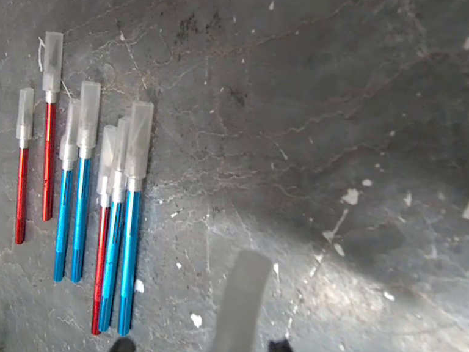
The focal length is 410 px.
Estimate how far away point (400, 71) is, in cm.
13.4
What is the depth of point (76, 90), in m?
0.29
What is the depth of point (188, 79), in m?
0.20
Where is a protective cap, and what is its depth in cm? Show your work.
Position in the image: (143, 110)
Edges: (133, 180), (143, 102)
Span in pixels = √((143 - 133)² + (180 - 102)²) = 79 px
Actual span ≈ 4.1 cm
Distance from the camera = focal length · actual span / span in pixels = 410 · 4.1 / 79 = 21.3 cm
